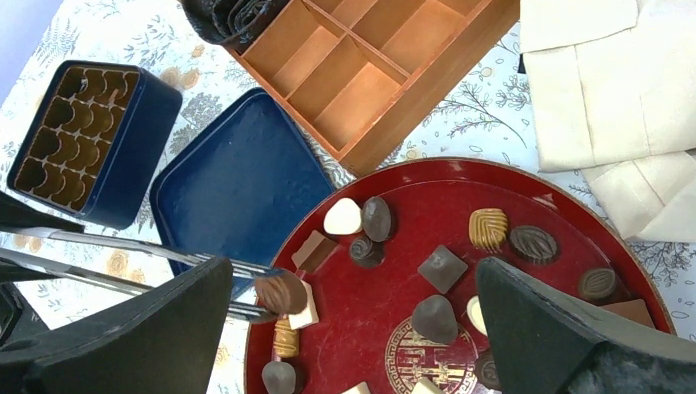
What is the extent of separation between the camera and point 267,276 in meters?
0.239

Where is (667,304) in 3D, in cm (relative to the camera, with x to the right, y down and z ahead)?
(20.0, 6.7, 26.2)

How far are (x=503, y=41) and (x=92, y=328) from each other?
37.2 cm

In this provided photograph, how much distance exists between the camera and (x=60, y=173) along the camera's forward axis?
520 mm

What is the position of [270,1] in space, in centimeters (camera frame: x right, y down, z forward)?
(-7.4, -18.6, 42.0)

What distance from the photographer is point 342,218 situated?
0.360 metres

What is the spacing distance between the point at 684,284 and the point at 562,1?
8.01 inches

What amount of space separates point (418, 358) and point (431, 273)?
6.5 cm

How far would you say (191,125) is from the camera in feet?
1.684

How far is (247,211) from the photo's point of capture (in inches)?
17.06

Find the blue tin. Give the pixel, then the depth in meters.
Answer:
[93,138], 0.509 meters

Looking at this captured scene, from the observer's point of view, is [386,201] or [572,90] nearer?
[572,90]

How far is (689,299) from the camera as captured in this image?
0.258 metres

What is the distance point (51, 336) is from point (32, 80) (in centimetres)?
82.6

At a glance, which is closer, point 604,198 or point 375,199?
point 604,198

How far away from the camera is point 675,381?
0.181 feet

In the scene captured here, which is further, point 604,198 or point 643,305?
point 604,198

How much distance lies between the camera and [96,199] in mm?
463
